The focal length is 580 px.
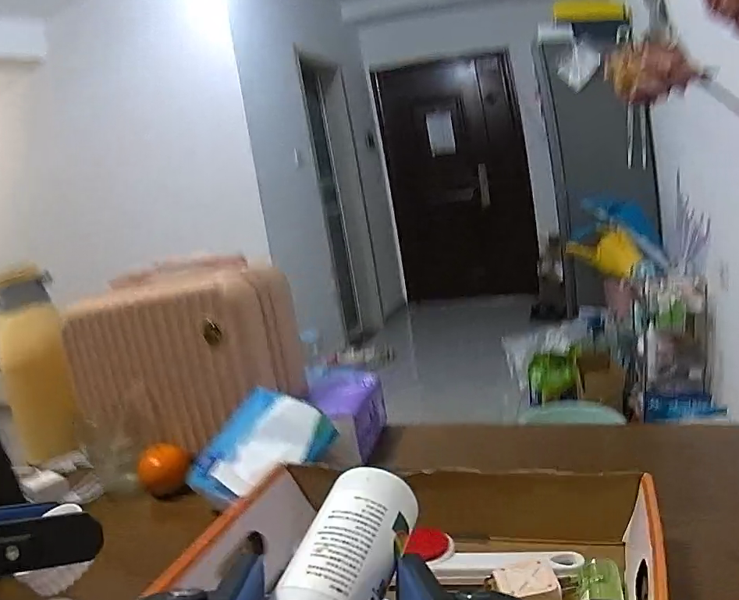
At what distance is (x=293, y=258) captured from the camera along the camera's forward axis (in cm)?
329.0

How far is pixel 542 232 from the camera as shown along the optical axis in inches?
184.83

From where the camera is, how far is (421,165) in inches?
192.49

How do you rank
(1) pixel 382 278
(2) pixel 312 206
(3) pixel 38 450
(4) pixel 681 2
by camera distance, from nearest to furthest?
(3) pixel 38 450 < (4) pixel 681 2 < (2) pixel 312 206 < (1) pixel 382 278

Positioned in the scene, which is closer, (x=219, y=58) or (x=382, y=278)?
(x=219, y=58)

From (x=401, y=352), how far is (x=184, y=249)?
1.598 meters

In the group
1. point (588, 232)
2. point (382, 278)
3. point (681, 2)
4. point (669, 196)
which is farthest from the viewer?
point (382, 278)

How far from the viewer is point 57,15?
3073 millimetres

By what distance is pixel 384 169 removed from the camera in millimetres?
4964

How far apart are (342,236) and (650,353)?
2583 millimetres

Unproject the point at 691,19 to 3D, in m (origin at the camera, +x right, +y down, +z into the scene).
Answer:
(1.049, -0.991, 1.546)

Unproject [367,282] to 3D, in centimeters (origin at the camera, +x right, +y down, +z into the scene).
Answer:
(-1.7, -13.7, 441.2)

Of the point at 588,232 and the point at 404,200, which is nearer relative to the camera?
the point at 588,232

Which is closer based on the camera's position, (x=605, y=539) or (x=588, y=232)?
(x=605, y=539)

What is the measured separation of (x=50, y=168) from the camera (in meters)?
3.289

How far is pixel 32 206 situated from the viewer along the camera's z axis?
3.396m

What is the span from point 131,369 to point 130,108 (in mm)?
2844

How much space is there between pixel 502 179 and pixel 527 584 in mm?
4622

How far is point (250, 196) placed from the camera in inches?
115.60

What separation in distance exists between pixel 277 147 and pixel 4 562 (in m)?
3.214

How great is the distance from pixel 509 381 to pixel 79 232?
8.917ft

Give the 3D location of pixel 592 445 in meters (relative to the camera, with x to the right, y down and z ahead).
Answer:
(0.257, 0.156, 0.616)

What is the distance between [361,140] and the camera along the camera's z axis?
181.42 inches
